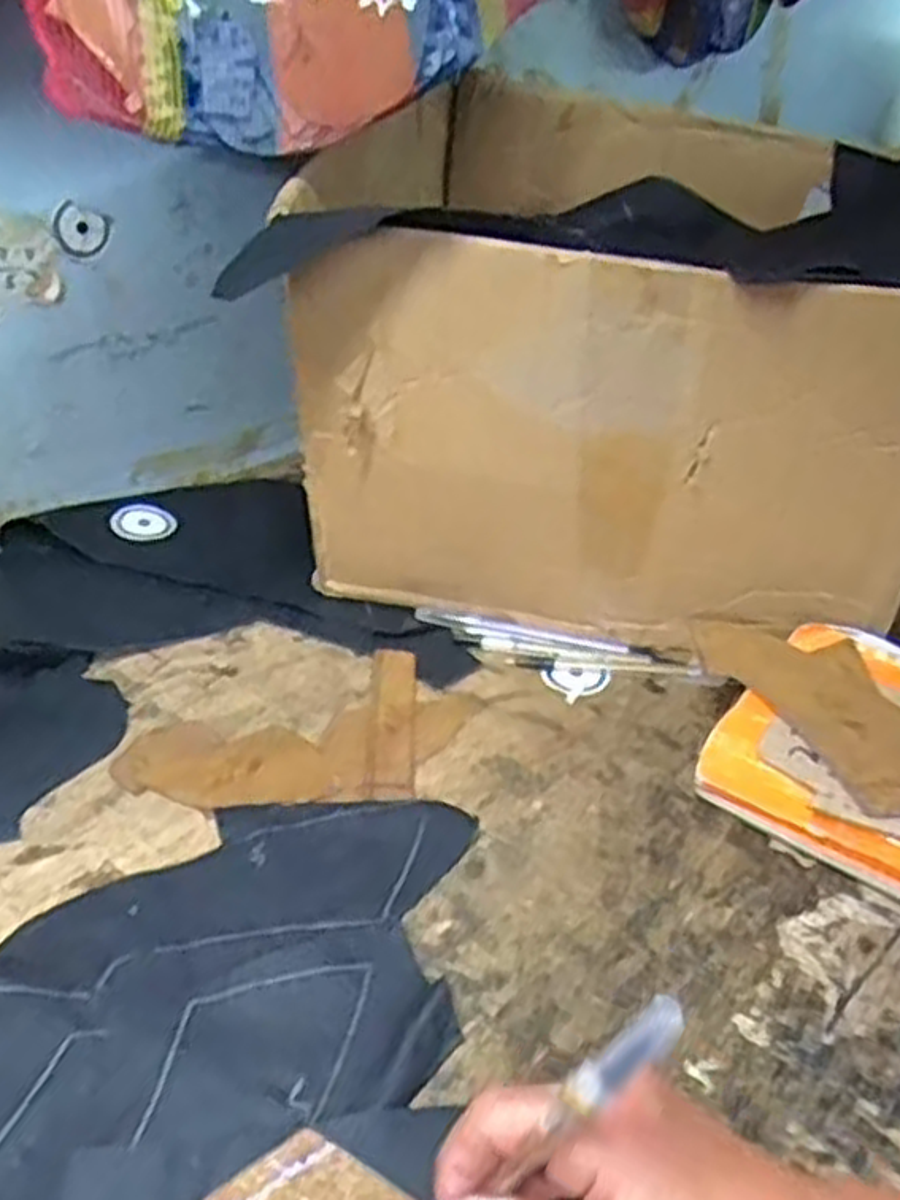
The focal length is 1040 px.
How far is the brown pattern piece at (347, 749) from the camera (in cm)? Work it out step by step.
Edges: (168, 800), (472, 698)
Real size ≈ 16.8 cm
Size in the image = sqrt((472 - 168)^2 + (800 - 698)^2) = 321 px
Distance from the camera = focal length * real size / size in the image = 1040 * 16.8 / 321 = 54.4 cm
